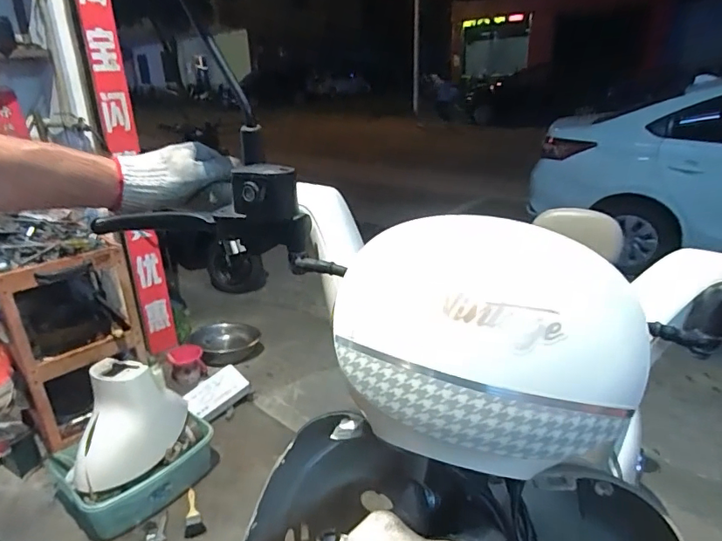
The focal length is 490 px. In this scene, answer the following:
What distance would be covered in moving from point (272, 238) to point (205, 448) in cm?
145.0

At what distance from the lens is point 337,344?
1.073 ft

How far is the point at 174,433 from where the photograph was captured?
1.487m

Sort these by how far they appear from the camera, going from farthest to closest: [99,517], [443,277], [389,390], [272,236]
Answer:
[99,517] → [272,236] → [443,277] → [389,390]

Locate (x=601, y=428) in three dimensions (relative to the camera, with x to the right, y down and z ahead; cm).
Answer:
(13.8, 9.1, 28.9)

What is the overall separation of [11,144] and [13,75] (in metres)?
1.856

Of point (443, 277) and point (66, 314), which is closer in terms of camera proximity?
point (443, 277)

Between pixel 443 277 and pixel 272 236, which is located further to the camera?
pixel 272 236

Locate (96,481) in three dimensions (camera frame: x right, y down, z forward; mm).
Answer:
(-798, 637, 1425)

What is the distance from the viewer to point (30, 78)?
70.76 inches

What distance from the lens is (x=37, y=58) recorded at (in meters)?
1.768

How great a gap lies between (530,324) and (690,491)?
2064 millimetres

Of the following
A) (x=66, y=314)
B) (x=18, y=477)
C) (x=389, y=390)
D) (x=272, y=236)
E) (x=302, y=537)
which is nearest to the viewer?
(x=389, y=390)

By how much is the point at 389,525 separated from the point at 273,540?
0.756ft

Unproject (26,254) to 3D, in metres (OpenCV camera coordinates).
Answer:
(-1.035, -0.050, 1.448)

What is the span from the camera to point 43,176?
0.399 meters

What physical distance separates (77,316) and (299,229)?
74.91 inches

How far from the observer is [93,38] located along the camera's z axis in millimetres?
1780

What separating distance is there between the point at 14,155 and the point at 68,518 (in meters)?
1.555

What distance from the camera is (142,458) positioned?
1.454 meters

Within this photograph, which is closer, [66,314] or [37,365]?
[37,365]

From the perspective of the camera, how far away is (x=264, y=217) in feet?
1.245

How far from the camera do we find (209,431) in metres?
1.665
